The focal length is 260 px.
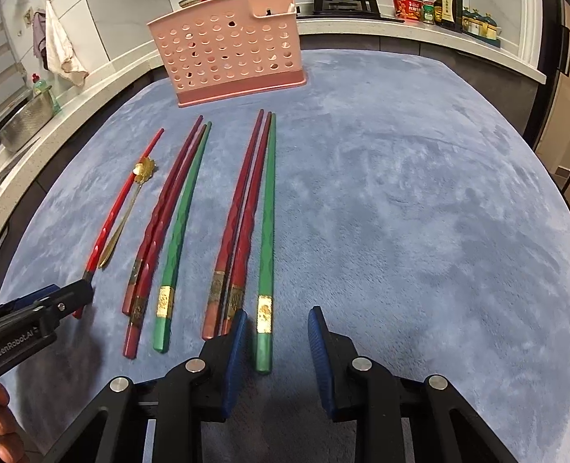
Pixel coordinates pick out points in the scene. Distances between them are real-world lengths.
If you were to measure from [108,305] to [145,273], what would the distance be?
0.040m

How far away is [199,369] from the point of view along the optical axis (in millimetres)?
70

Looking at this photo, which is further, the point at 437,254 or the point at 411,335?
the point at 437,254

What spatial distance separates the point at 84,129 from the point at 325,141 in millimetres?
539

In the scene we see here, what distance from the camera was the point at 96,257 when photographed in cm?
16.8

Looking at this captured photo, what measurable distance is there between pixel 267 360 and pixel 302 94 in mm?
285

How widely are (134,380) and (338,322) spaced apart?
0.120 meters

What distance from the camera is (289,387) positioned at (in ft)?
0.335

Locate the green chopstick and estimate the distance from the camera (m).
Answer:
(266, 240), 0.153 m

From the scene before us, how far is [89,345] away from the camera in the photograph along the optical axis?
0.124 metres

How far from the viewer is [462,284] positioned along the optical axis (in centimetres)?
11.7

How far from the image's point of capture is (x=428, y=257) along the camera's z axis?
13.1cm

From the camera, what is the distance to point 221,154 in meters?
0.221

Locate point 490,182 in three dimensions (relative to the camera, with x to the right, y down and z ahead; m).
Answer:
(0.172, -0.045, 0.160)

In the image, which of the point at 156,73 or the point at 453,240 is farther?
the point at 156,73

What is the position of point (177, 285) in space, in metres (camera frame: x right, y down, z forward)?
(-0.066, 0.032, 0.145)

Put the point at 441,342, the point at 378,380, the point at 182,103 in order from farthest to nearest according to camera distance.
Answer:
the point at 182,103 → the point at 441,342 → the point at 378,380

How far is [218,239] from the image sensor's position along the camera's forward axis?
0.528 ft
